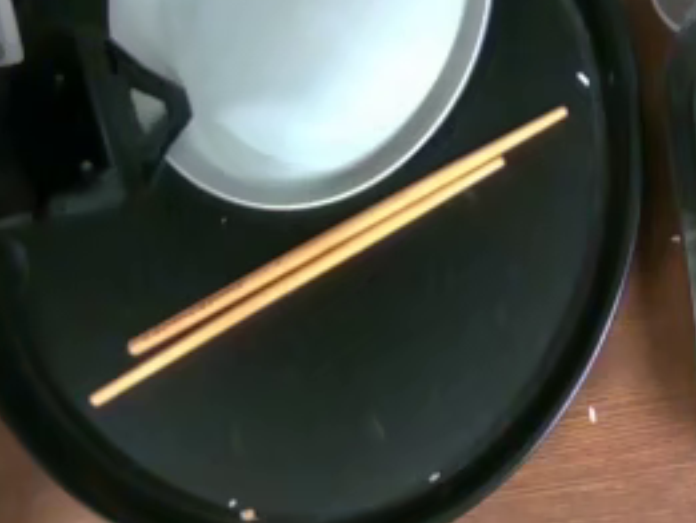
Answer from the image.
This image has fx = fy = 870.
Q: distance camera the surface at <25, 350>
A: 18.8 in
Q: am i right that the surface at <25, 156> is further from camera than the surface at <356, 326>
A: nope
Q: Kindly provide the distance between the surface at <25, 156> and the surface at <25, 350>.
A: 7.3 in
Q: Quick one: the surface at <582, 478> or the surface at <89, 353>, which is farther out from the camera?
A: the surface at <89, 353>
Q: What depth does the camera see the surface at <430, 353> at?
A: 15.1 in
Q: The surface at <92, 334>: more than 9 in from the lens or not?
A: yep
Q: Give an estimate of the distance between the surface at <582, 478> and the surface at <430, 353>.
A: 3.4 in
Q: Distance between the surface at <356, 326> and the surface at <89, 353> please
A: 5.9 in
